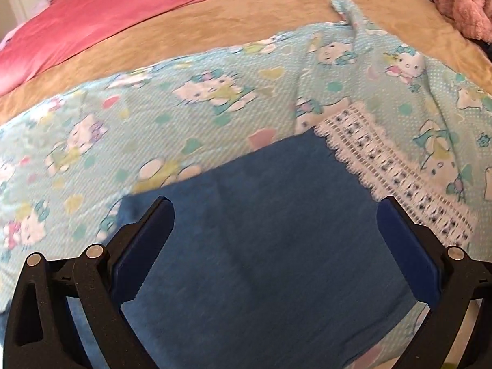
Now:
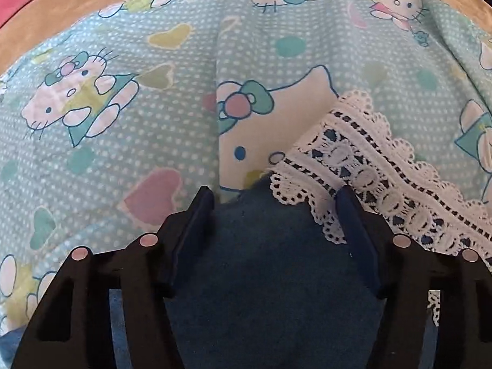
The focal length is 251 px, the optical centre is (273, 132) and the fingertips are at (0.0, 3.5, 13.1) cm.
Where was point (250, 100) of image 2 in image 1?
[312, 106]
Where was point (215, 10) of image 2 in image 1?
[298, 63]
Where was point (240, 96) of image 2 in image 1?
[307, 104]
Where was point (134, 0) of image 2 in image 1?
[249, 47]
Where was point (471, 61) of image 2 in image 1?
[448, 103]
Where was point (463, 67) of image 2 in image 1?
[437, 105]
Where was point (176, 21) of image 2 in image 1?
[275, 65]
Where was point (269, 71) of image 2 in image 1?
[322, 97]
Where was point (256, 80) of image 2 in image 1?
[315, 99]
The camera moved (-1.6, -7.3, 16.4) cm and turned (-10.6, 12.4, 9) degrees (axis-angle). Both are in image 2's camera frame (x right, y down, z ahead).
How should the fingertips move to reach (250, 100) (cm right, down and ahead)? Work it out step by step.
Match in image 1: (312, 106)
Lens distortion: small
Without the rotation = (312, 106) rotated by (10.6, -12.4, -9) degrees = (249, 56)
Parallax in y = 56 - 100 = -44 px
Pixels from centre = 56 - 132 = -76 px
Depth = (focal length * move down - pixels from centre * move ahead) / parallax = (251 * (-7.3) - (-76) * 16.4) / (-44) = (-1832.3 - (-1246.4)) / (-44) = -585.9 / (-44) = 13.3 cm
Right of the camera = (x - centre x) * depth / focal length = (250 - 273) * 13.3 / 251 = -1.2 cm
Down from the camera = (y - centre y) * depth / focal length = (100 - 132) * 13.3 / 251 = -1.7 cm
Offset = (right, down, depth) - fingertips = (-1.2, -1.7, 13.3) - (0.0, 3.5, 13.1) = (-1.2, -5.2, 0.2) cm
Between the fingers? no
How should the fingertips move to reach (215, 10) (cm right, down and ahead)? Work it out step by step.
Match in image 1: (298, 63)
Lens distortion: too large to triangulate
Depth ≈ 19.2 cm
Right of the camera ≈ -5.0 cm
Down from the camera ≈ -10.4 cm
Offset = (right, down, depth) - fingertips = (-5.0, -10.4, 19.2) - (0.0, 3.5, 13.1) = (-5.0, -13.9, 6.1) cm
Between the fingers? no
